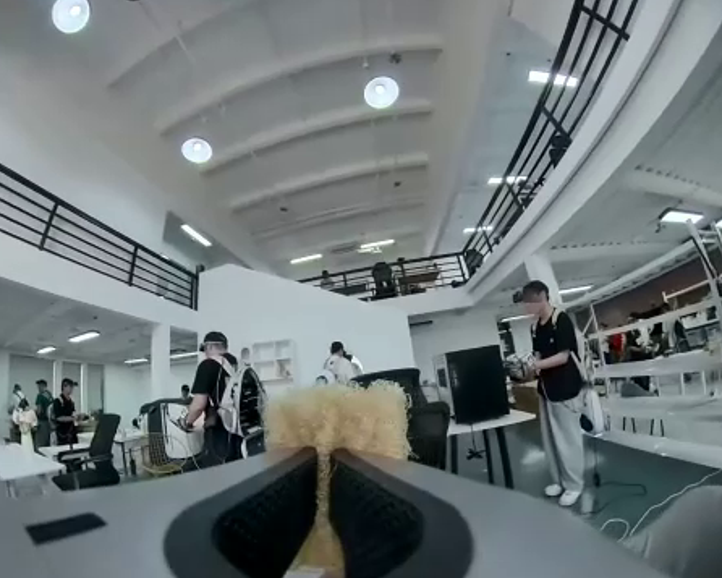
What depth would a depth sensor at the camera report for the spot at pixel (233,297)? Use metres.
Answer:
3.94 metres
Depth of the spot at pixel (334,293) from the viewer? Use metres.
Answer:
3.99 metres
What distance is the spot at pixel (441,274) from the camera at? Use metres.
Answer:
5.47 metres
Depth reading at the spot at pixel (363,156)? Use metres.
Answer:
5.27 metres
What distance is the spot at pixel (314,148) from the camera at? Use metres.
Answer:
4.88 metres
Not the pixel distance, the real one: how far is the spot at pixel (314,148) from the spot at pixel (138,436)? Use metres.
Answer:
6.11 metres
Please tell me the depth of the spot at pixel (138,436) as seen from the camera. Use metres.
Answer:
2.14 metres
